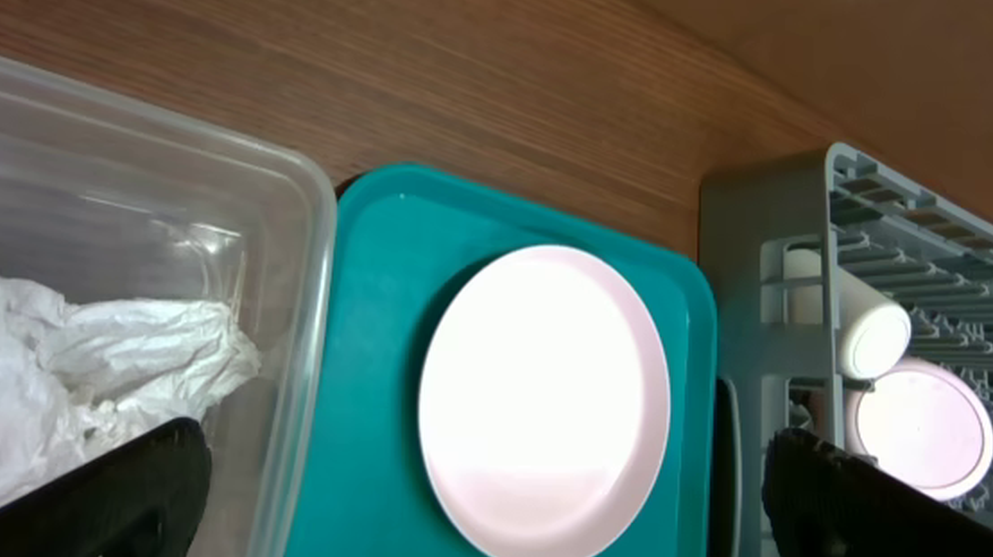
If the gripper were to line up with the plate located at x=545, y=385, would it shift left or right? Answer: Right
How far must the jaws travel forward to reach the level of the plate located at x=545, y=385? In mm, please. A rough figure will do. Answer: 220 mm
